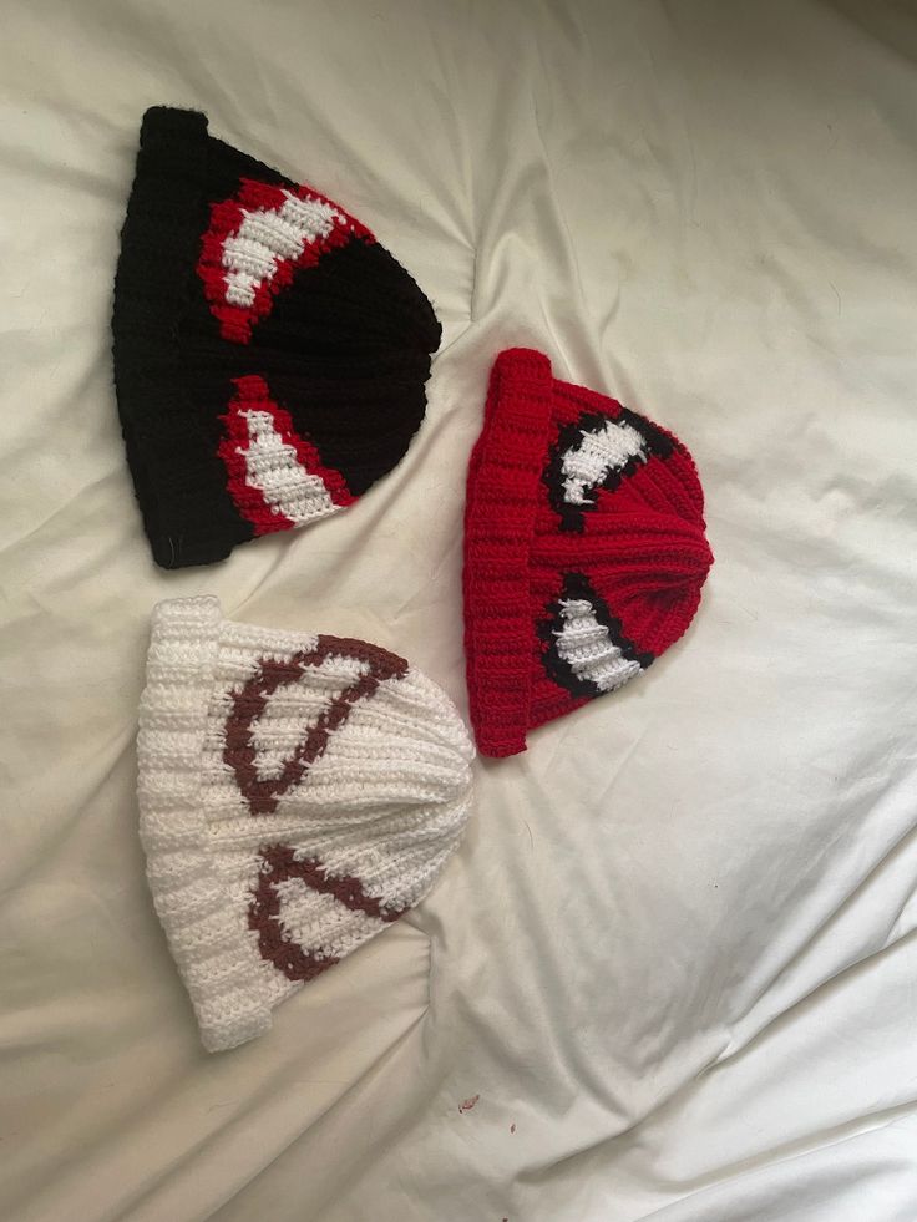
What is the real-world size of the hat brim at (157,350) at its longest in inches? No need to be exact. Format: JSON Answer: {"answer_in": 9}
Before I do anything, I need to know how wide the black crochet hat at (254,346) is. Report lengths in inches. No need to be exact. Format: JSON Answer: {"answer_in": 9}
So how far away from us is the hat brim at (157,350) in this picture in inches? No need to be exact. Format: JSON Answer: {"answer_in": 26}
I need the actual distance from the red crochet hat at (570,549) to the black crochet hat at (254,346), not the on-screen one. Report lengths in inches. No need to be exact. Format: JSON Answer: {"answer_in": 8}
